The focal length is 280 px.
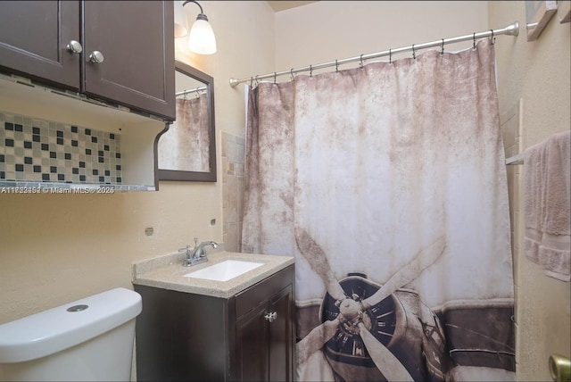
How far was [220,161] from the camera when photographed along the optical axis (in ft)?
5.87

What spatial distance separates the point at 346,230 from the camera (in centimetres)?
167

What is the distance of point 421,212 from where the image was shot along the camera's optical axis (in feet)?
5.01

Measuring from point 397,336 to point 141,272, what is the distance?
137 centimetres

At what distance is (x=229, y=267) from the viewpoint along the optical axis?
1580 millimetres

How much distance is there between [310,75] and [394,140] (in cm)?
65

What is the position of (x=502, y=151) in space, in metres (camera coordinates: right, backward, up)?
(1.06, -1.37, 0.19)

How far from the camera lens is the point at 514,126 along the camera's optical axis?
1329 millimetres

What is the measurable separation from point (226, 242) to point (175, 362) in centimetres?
76

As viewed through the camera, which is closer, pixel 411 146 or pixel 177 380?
pixel 177 380

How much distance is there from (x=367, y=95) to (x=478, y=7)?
3.98ft

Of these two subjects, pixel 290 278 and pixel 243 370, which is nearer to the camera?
pixel 243 370

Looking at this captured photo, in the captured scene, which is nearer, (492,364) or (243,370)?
(243,370)

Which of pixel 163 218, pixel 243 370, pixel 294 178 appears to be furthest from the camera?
pixel 294 178

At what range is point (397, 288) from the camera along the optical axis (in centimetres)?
157

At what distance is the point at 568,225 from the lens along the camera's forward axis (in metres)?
0.60

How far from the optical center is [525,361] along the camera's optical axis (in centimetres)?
122

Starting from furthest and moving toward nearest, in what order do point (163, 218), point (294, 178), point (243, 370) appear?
point (294, 178)
point (163, 218)
point (243, 370)

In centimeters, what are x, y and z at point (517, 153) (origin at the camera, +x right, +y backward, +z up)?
(105, -127, 17)

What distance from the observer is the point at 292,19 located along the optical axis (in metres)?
2.46

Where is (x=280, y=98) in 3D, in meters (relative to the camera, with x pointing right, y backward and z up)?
(-0.03, -1.86, 0.61)

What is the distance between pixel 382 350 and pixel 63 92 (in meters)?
1.83

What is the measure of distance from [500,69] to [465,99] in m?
0.39
